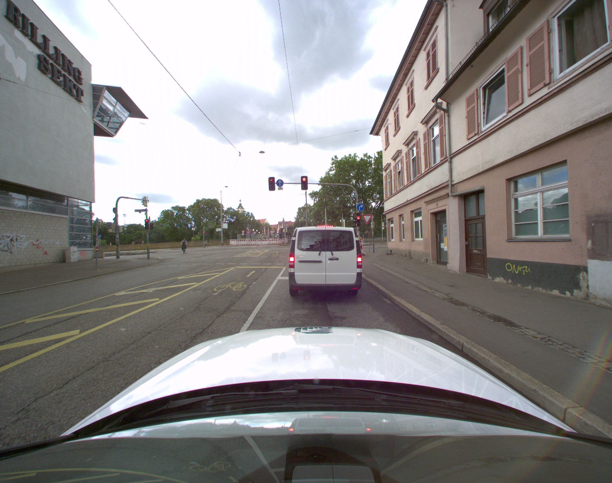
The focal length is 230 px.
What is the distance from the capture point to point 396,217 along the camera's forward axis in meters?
16.6

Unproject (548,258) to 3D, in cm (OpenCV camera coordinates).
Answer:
(590, 44, 568)

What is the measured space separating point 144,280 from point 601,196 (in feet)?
43.6

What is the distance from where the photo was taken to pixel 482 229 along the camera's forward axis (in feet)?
26.6

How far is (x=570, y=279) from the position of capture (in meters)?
5.20

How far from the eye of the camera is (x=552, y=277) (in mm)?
5595

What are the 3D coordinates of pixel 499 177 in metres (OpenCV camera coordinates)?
(5.81, -1.90, 7.05)

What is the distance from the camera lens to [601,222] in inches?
182

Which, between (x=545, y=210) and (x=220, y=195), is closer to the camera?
(x=545, y=210)

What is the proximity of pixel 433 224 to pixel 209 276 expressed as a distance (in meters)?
10.7

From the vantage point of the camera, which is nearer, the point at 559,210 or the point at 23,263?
the point at 559,210

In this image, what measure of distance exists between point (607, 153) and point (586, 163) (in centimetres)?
37

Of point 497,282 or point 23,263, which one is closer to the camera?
point 497,282

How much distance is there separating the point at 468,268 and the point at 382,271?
320cm

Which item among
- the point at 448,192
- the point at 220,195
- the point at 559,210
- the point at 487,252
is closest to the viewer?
the point at 559,210

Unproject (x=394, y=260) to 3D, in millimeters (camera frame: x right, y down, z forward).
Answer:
(4964, 1196, 13423)

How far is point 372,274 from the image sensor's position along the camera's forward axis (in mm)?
8896

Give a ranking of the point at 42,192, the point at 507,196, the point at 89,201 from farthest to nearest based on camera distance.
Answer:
1. the point at 89,201
2. the point at 42,192
3. the point at 507,196

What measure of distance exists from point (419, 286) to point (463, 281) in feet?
5.73

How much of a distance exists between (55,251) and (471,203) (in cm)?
2485

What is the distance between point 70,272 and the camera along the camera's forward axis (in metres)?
12.2

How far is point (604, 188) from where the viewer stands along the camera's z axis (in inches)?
180

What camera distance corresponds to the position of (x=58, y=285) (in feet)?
29.1
